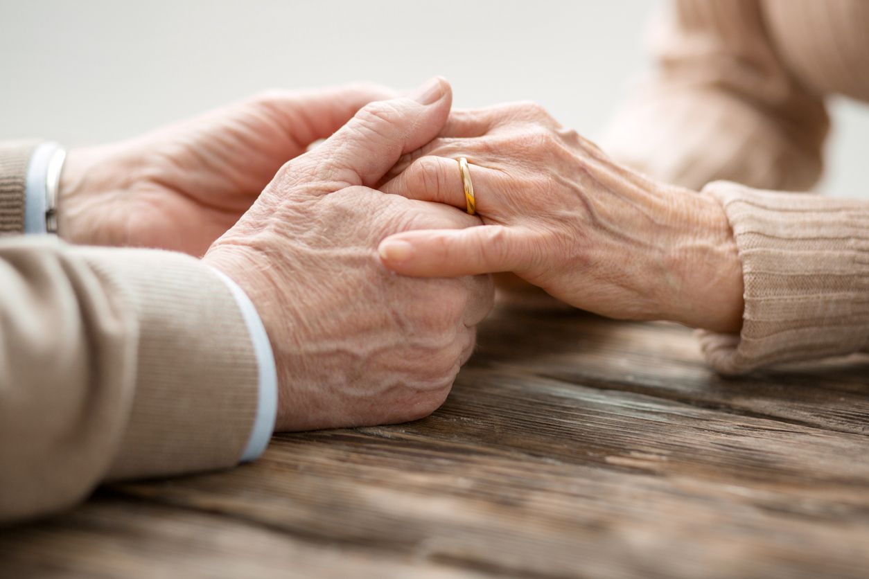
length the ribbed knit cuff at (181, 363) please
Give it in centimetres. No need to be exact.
It's about 8 cm long.
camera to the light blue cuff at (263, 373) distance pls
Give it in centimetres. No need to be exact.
Roughly 41 cm from the viewpoint.
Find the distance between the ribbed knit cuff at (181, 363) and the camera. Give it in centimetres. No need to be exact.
Approximately 39 cm.
